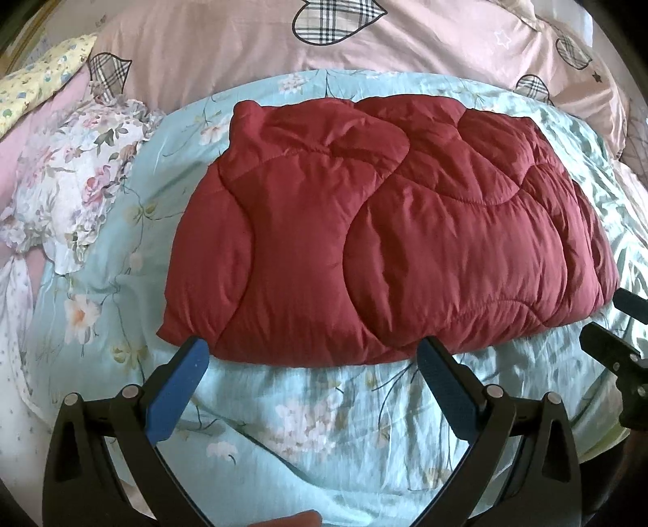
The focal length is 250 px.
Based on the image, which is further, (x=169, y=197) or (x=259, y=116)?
(x=169, y=197)

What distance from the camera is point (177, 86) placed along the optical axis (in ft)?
1.336

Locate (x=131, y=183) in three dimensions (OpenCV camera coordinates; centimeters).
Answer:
(-36.4, -16.6, 38.7)

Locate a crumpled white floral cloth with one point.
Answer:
[77,178]

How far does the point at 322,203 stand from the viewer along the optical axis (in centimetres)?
17.2

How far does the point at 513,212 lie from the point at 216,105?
54.9cm

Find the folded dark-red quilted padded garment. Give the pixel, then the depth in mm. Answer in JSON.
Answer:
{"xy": [384, 226], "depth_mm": 158}

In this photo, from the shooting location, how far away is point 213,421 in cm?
18.6

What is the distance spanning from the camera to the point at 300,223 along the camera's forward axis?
0.168 m

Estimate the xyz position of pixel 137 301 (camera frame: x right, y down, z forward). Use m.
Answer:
(-0.206, 0.043, 0.242)

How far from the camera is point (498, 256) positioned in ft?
0.450

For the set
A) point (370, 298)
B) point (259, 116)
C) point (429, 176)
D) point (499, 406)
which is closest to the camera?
point (499, 406)

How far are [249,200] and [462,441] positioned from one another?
292 millimetres

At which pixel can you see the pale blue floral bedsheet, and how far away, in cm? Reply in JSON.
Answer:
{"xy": [316, 425], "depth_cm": 18.6}

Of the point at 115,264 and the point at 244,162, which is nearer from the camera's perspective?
the point at 244,162

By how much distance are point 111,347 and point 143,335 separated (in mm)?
64

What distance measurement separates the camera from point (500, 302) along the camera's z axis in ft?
0.442

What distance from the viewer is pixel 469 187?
16.1 cm

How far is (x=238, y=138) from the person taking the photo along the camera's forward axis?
0.228 metres

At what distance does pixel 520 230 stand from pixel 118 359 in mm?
429
